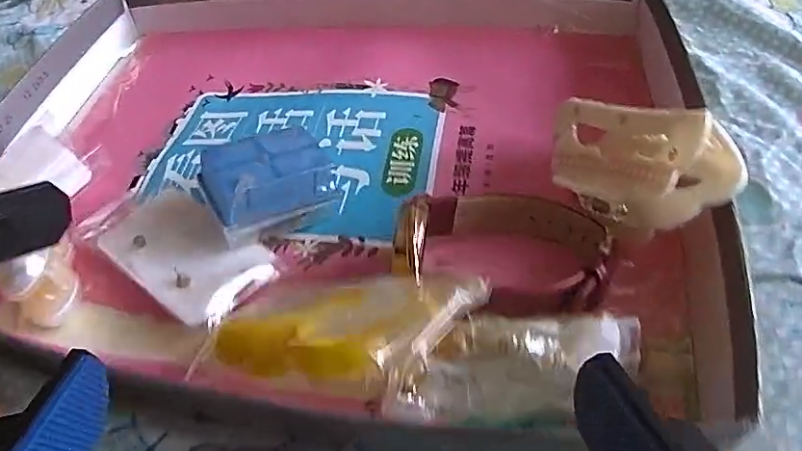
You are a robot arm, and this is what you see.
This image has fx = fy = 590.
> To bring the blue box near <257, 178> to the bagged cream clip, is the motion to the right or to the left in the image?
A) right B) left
A
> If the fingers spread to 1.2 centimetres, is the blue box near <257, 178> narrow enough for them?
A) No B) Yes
A
